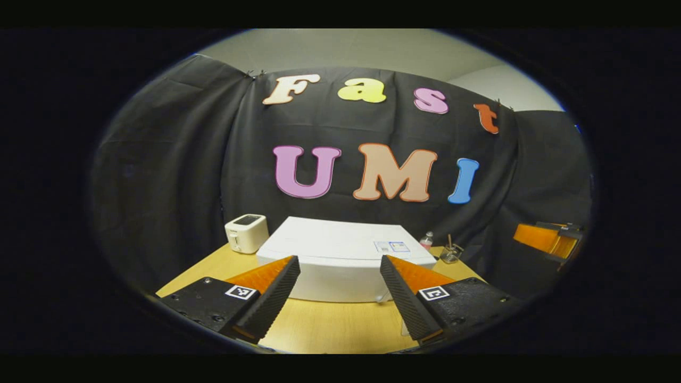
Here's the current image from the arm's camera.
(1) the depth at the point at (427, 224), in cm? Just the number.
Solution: 73.8
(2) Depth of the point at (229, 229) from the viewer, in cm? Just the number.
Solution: 55.2
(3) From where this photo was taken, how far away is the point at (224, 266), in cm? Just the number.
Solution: 47.5
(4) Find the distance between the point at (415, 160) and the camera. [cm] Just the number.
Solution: 68.6
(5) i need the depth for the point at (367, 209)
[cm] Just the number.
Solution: 72.6
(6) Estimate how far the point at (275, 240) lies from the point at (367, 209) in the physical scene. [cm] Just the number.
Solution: 44.6
